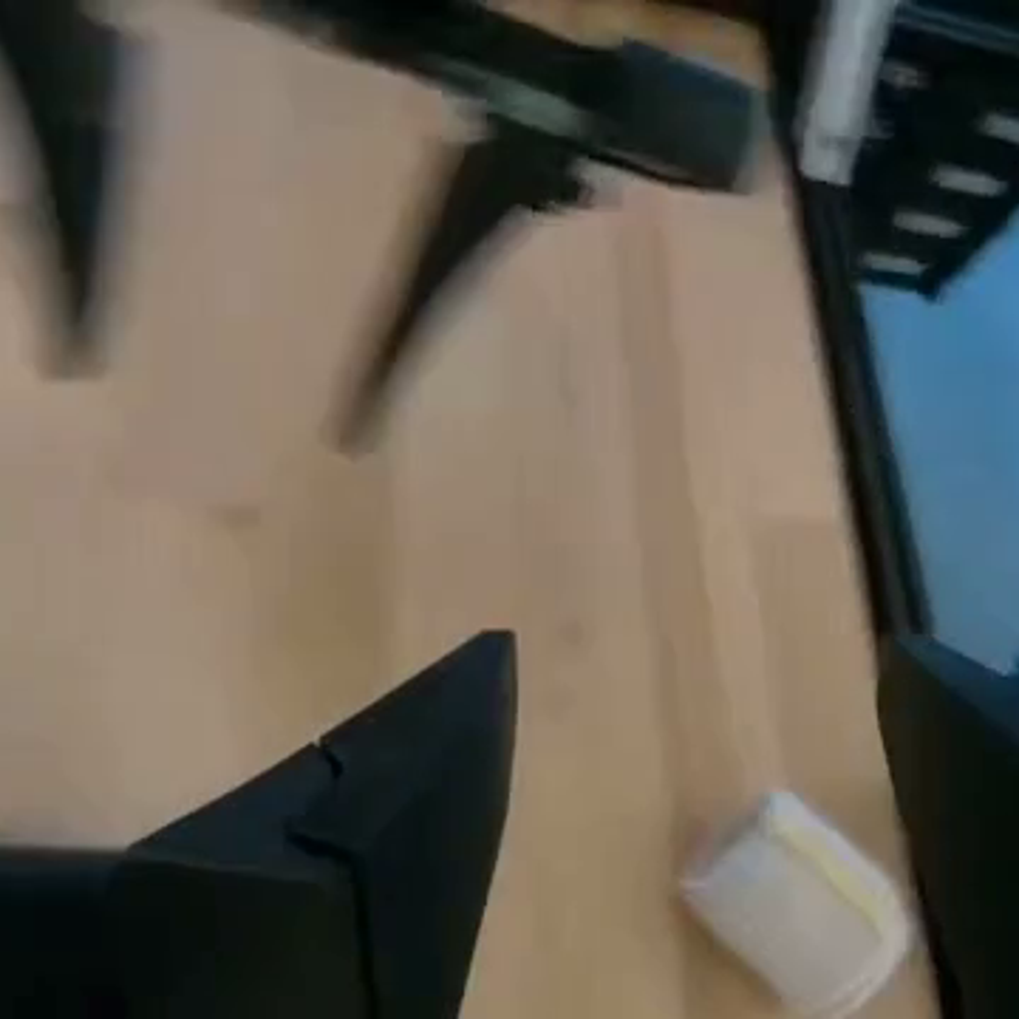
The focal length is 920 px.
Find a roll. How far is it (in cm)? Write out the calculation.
Location: (796, 904)
Edge pixels: (748, 968), (859, 850)
Size in pixels = sqrt((859 - 748)^2 + (968 - 850)^2) = 162 px
True size: about 5.3 cm
Distance = focal length * true size / size in pixels = 920 * 5.3 / 162 = 30.1 cm
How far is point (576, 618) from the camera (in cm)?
33.4
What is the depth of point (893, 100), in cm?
56.3
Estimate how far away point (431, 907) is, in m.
0.075
